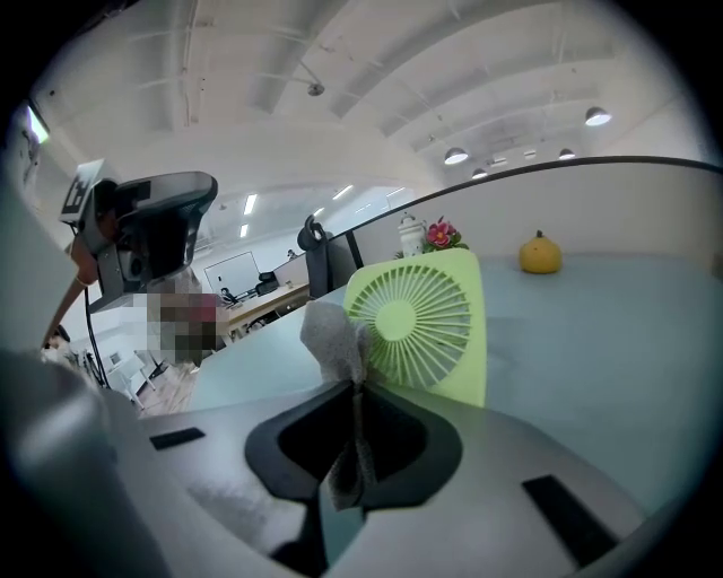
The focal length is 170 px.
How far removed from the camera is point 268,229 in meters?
5.01

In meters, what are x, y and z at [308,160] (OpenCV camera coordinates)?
(-0.900, -2.283, 2.401)

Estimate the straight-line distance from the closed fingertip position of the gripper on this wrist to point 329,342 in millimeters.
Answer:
27

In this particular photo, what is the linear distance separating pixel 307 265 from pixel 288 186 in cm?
199.1

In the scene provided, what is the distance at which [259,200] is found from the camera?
3829mm

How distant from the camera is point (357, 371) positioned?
10.8 centimetres

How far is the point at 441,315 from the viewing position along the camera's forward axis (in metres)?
0.12

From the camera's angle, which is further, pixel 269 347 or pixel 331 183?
pixel 331 183

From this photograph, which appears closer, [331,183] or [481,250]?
[481,250]

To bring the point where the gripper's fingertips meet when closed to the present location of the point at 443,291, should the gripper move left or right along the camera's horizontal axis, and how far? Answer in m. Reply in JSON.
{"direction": "right", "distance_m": 0.071}

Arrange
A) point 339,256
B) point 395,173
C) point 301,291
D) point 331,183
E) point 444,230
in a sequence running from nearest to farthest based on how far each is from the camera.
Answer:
1. point 444,230
2. point 339,256
3. point 301,291
4. point 331,183
5. point 395,173

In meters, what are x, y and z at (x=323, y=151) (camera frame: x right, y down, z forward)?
(-0.693, -2.601, 2.531)

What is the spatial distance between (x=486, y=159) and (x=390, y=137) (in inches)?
121.39

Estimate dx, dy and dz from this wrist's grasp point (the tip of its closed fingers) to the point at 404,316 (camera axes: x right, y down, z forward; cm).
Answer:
(4.2, -3.5, 3.0)

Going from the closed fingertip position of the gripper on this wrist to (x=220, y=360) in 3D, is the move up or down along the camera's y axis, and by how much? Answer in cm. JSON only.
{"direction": "down", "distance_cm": 12.7}

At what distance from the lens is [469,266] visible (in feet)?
0.39

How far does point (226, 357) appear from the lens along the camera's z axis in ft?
1.25

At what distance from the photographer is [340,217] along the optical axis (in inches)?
230.75

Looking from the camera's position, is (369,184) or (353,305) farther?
(369,184)

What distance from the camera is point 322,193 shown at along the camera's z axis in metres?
4.75

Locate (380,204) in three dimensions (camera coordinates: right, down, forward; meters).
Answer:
(0.578, -2.830, 4.991)

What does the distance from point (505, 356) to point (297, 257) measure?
5.118 ft

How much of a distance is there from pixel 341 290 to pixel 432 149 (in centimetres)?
586.6

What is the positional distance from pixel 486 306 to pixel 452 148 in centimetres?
408.9

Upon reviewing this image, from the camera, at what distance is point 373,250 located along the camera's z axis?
2.673 feet

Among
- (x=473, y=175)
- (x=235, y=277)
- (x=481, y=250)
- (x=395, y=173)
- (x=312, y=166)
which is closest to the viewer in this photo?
(x=481, y=250)

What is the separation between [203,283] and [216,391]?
159.46 inches
